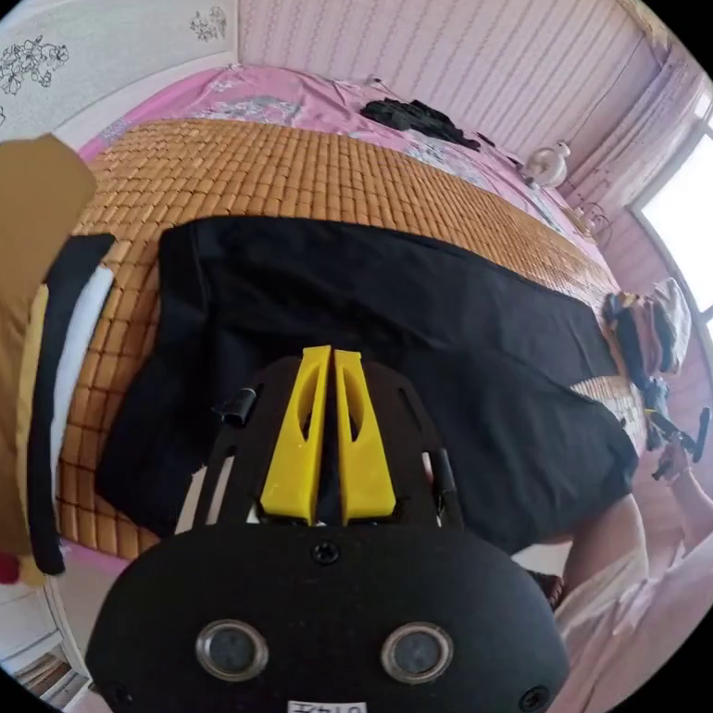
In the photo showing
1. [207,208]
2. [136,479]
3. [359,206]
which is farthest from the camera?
[359,206]

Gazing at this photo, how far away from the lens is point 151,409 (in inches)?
7.79

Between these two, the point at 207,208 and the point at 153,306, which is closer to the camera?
the point at 153,306

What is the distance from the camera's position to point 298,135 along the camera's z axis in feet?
1.678

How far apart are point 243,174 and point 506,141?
2.110m

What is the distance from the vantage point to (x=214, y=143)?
40.7 cm

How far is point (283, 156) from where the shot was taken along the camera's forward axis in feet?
1.470

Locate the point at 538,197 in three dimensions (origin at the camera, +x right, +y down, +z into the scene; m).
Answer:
(0.975, -0.810, 1.022)

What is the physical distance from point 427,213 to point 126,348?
0.589 m

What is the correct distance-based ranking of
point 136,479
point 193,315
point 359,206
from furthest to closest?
point 359,206 > point 193,315 > point 136,479

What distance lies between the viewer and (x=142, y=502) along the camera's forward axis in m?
0.164

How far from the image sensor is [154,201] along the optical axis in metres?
0.300

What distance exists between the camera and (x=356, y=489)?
0.216 ft

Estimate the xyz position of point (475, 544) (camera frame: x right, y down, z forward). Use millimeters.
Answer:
(29, 44, 49)

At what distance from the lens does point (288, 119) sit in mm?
551

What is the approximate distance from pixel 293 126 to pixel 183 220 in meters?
0.504

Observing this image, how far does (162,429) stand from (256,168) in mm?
487

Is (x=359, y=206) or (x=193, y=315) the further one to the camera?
(x=359, y=206)

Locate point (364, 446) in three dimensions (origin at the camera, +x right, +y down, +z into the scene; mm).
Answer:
(3, 28, 77)

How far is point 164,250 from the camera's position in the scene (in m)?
0.262

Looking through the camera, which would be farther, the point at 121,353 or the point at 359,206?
the point at 359,206

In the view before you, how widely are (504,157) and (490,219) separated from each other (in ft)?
3.598

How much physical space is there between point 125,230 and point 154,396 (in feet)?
0.936
